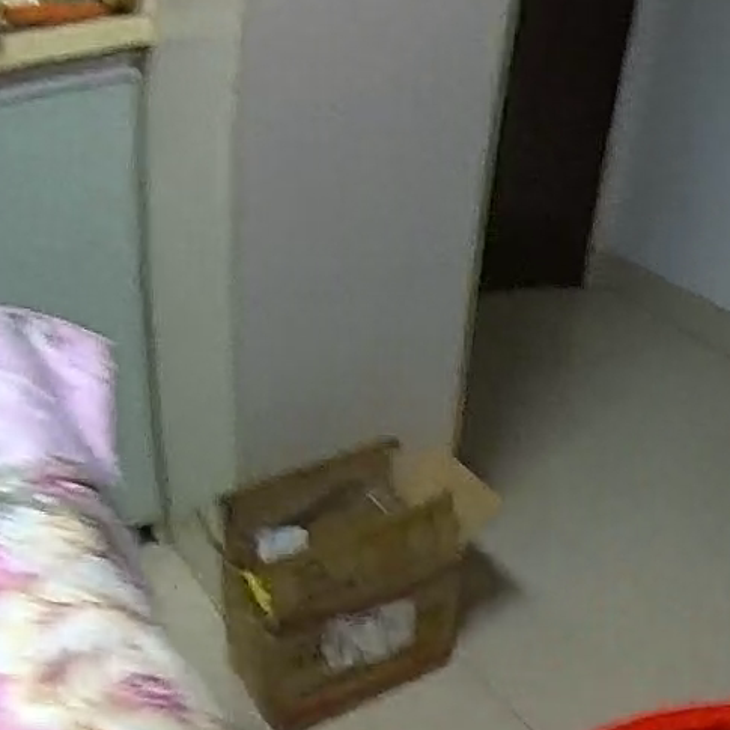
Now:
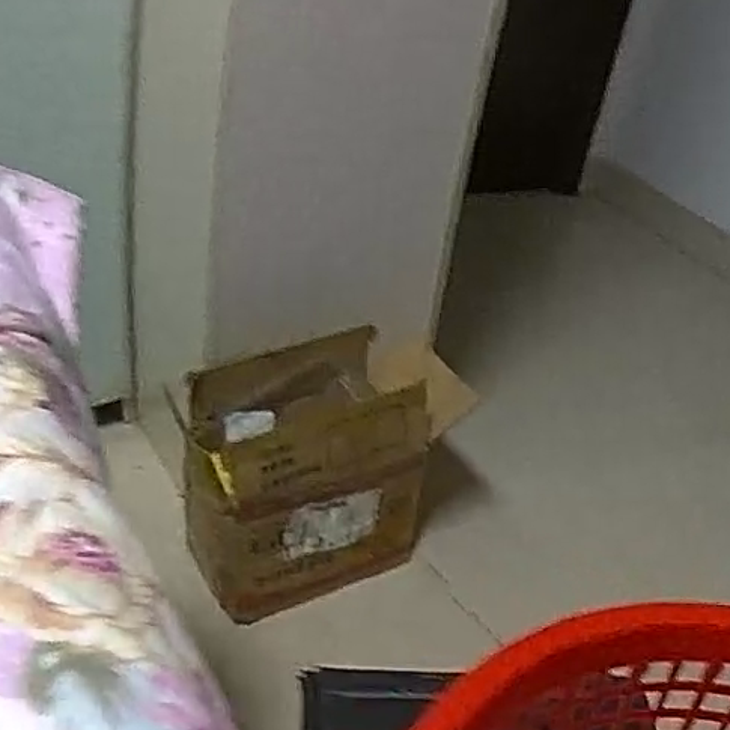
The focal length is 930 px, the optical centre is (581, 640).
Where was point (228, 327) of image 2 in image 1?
[255, 449]
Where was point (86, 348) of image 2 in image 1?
[127, 487]
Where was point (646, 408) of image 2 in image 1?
[669, 497]
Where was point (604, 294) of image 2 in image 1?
[619, 386]
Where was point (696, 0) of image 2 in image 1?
[682, 85]
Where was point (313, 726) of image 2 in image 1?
out of view
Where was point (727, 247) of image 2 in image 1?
out of view
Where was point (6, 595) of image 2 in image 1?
out of view
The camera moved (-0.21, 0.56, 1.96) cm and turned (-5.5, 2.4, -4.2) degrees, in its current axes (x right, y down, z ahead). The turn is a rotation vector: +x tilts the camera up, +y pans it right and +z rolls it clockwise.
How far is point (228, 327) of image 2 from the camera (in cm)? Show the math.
In image 1: (255, 449)
Lens distortion: too large to triangulate
Depth by eye ≈ 93.6 cm
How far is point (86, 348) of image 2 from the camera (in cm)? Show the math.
In image 1: (127, 487)
Lens distortion: too large to triangulate
Depth by eye ≈ 109.5 cm
